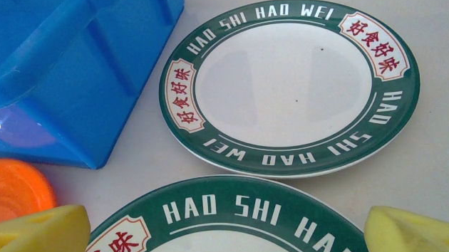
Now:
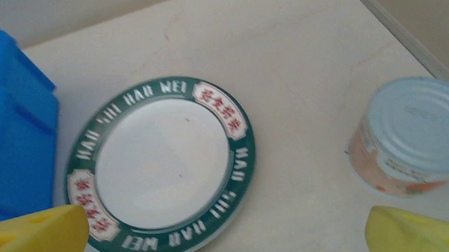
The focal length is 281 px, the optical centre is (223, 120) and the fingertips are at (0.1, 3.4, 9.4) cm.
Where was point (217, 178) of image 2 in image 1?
[346, 115]
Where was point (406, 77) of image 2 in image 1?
out of view
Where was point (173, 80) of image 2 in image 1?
[320, 6]
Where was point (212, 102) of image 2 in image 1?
[363, 37]
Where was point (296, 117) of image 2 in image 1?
out of view
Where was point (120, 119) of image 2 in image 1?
[242, 30]
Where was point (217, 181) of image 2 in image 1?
[345, 118]
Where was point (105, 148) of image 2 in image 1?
[216, 51]
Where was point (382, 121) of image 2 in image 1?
out of view
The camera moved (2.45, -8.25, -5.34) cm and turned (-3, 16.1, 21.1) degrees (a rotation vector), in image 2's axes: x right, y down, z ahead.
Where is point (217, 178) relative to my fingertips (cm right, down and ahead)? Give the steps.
Same point in image 1: (346, 115)
Lens distortion: small
With the camera's turn undone = (346, 115) rotated by (3, -16.1, -21.1) degrees = (251, 74)
Shift in y = 74 − 178 = -104 px
Pixels from centre = 74 − 120 = -46 px
Depth = (focal length × move down − pixels from centre × move ahead) / shift = (281 × (-8.25) − (-46) × (-5.34)) / (-104) = (-2318.25 − 245.64) / (-104) = -2563.89 / (-104) = 24.7 cm
Right of the camera = (x − centre x) × depth / focal length = (217 − 223) × 24.7 / 281 = -0.5 cm
Down from the camera = (y − centre y) × depth / focal length = (178 − 120) × 24.7 / 281 = 5.1 cm
From the fingertips = (right, down, depth) − fingertips = (-0.5, 5.1, 24.7) − (0.1, 3.4, 9.4) = (-0.6, 1.7, 15.3) cm
Between the fingers? no
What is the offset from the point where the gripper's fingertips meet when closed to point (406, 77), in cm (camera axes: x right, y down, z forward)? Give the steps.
Same point in image 1: out of view, so can't triangulate
Depth by eye ≈ 20.5 cm
Right of the camera ≈ 13.6 cm
Down from the camera ≈ -3.1 cm
From the fingertips = (right, down, depth) − fingertips = (13.6, -3.1, 20.5) − (0.1, 3.4, 9.4) = (13.5, -6.5, 11.1) cm
Between the fingers? no
